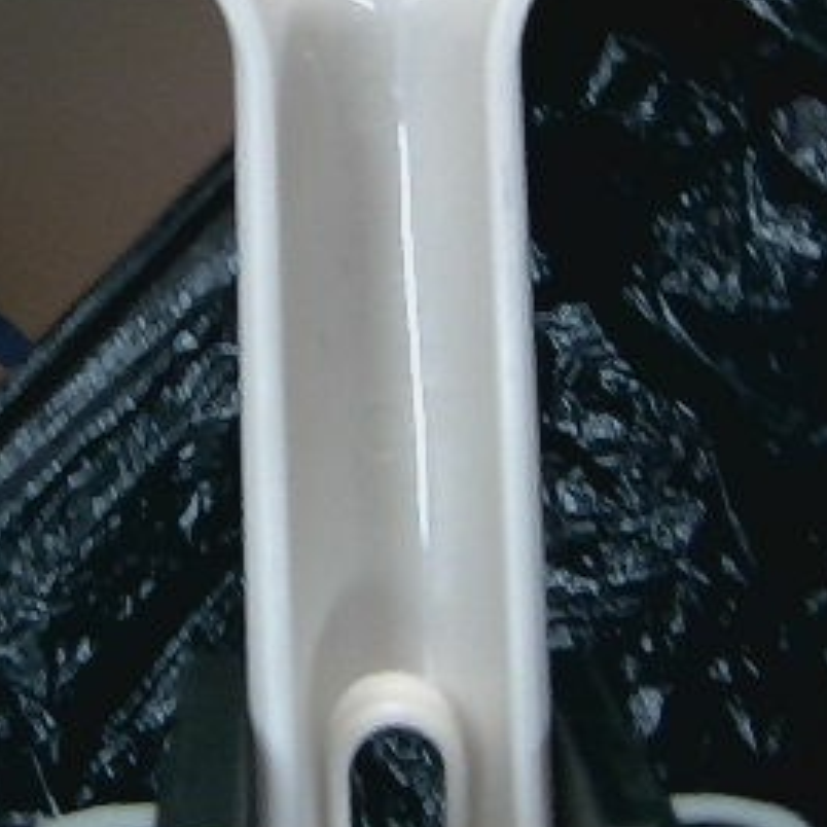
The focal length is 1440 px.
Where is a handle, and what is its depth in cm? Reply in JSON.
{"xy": [387, 365], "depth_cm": 15.9}
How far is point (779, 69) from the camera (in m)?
0.294
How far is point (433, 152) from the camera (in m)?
0.161
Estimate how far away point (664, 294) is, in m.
0.290
